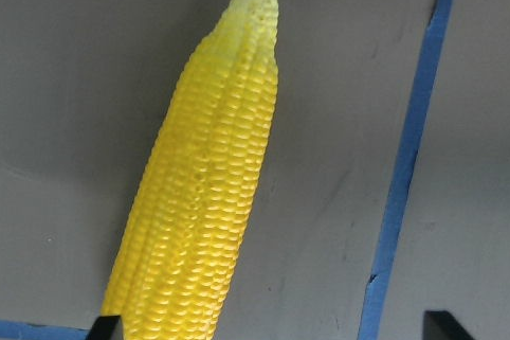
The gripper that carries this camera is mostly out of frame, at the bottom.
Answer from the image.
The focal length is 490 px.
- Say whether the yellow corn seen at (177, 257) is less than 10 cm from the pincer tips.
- yep
